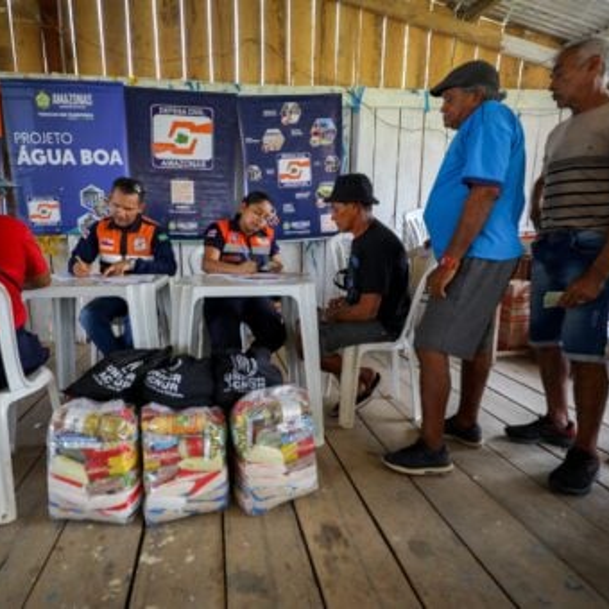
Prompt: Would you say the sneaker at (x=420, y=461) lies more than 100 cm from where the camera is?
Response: yes

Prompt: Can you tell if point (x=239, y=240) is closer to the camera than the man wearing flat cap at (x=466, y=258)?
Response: no

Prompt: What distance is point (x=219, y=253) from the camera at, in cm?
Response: Its depth is about 307.5 cm.

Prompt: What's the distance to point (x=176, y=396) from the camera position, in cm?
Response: About 182.2 cm from the camera.

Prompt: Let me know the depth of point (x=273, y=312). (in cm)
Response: 280.7 cm.

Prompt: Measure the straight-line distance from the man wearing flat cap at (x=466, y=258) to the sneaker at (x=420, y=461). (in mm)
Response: The distance is about 811 mm.

